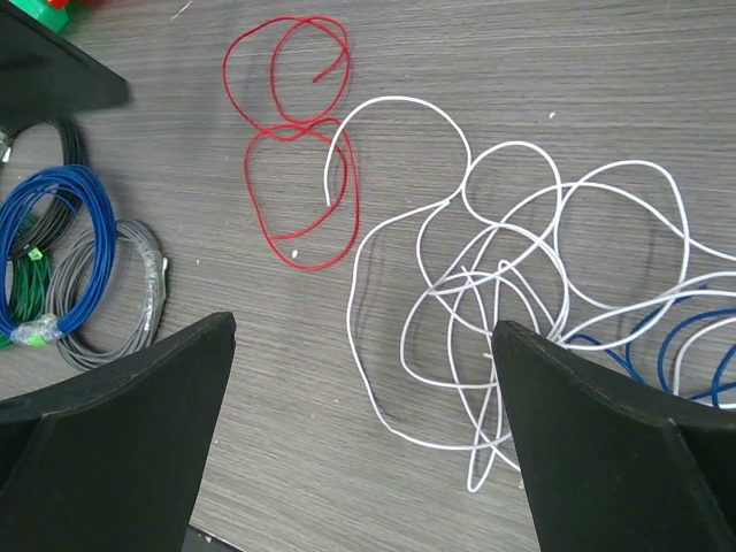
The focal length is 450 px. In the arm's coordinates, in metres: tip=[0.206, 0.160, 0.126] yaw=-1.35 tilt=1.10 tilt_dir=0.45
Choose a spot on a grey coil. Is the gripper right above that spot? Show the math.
Grey coil: pixel (67, 278)
Spot straight below the gripper: (443, 341)
Offset right in the picture ~ -0.299 m
Offset up in the picture ~ 0.050 m
Picture right, in the arm's axes = (cos(yaw), sin(yaw)) = (cos(-1.35), sin(-1.35)) = (0.219, -0.976)
Picture up, in the arm's axes = (-sin(yaw), cos(yaw)) = (0.976, 0.219)
Move = offset right * picture right + offset up * picture up = -0.299 * (0.219, -0.976) + 0.050 * (0.976, 0.219) = (-0.017, 0.303) m
New position = tip + move = (0.206, 0.160) + (-0.017, 0.303) = (0.189, 0.463) m
Distance to move = sqrt((-0.017)**2 + 0.303**2) = 0.303 m
Lined up (within 0.02 m)? 0.303 >= 0.02, so no
